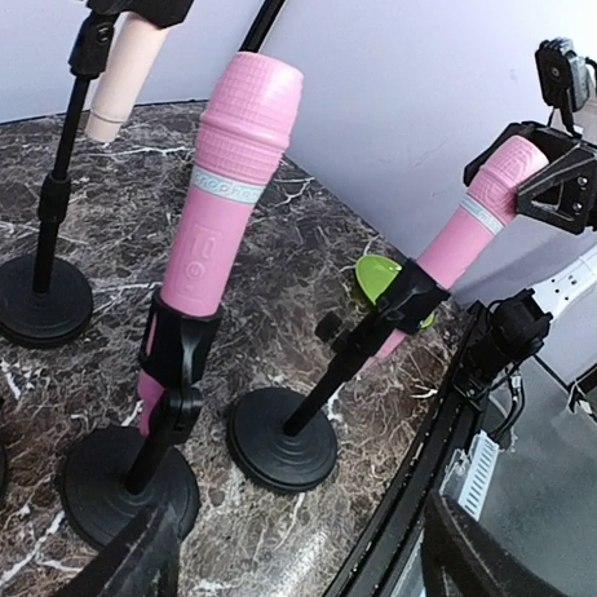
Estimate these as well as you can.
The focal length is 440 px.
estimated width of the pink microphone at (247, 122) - 3.5 centimeters
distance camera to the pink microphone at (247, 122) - 18.9 centimeters
